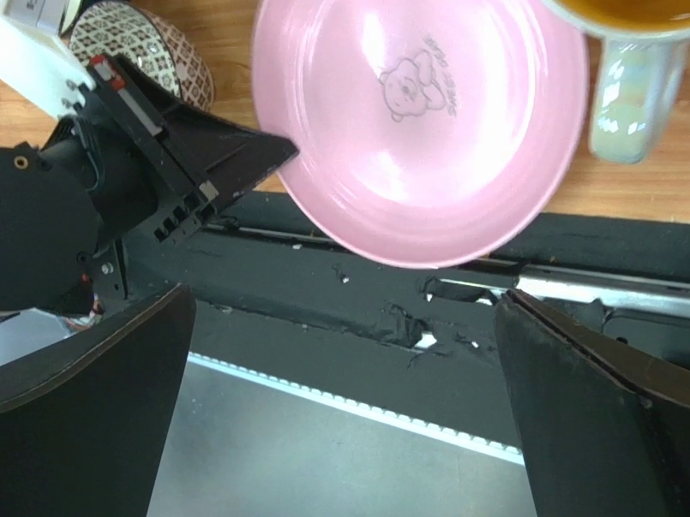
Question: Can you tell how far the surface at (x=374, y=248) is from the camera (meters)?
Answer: The depth is 0.333 m.

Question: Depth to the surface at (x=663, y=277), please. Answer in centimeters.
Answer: 29.9 cm.

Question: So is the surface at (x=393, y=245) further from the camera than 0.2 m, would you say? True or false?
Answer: true

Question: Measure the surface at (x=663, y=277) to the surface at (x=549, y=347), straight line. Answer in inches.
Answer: About 9.0 in apart.

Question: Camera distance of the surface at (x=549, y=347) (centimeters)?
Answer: Its depth is about 11.1 cm.

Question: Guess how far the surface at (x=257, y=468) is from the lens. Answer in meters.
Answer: About 0.510 m.

